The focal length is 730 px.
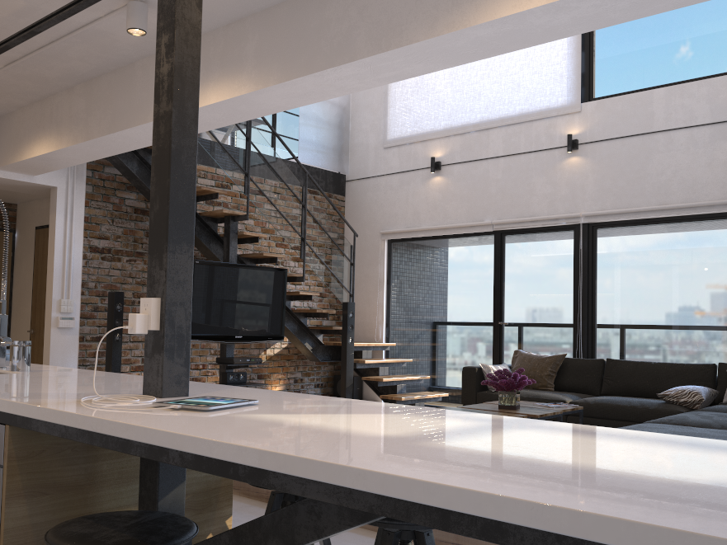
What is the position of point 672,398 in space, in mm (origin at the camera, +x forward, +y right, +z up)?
(5838, 2459, -1005)

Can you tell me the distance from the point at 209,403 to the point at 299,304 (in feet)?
23.4

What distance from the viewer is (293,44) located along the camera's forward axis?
3880 millimetres

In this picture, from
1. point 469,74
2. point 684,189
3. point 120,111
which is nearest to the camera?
point 120,111

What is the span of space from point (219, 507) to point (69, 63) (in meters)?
3.61

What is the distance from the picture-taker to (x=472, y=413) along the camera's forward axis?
194 centimetres

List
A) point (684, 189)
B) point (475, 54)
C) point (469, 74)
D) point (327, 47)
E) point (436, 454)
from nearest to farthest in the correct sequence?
point (436, 454) < point (475, 54) < point (327, 47) < point (684, 189) < point (469, 74)

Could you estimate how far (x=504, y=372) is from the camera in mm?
5406

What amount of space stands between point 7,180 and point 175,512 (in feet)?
17.2

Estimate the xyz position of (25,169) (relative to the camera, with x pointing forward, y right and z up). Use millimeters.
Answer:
(6283, -2918, 889)

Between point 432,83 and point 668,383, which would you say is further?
point 432,83

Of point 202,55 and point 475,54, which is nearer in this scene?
point 475,54

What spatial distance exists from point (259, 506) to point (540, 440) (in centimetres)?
337

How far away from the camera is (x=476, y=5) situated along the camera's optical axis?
314cm

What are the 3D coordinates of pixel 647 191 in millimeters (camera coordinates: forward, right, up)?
(7146, 2746, 781)

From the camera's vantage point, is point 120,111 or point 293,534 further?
point 120,111

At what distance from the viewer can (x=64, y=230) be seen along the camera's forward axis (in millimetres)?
6770

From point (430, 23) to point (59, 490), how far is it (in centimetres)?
243

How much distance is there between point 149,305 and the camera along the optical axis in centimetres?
215

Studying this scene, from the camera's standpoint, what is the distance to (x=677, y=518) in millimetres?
887

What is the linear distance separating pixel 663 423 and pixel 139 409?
13.0 ft

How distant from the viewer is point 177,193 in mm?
2196

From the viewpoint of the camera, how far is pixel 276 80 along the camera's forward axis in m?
3.95
